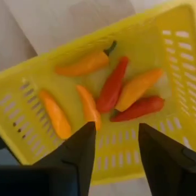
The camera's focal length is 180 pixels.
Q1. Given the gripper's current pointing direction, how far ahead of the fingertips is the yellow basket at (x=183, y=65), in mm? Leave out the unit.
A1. 23

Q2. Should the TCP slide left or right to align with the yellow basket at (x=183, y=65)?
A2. right

